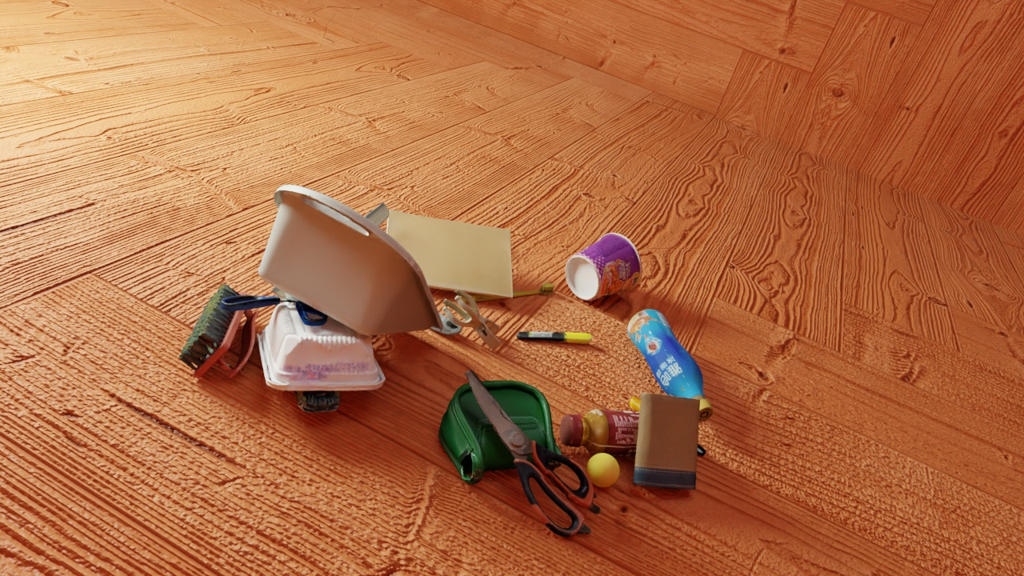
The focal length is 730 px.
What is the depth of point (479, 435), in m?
0.84
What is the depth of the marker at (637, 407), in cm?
102.3
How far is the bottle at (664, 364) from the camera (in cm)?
111.4
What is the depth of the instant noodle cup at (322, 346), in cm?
90.5
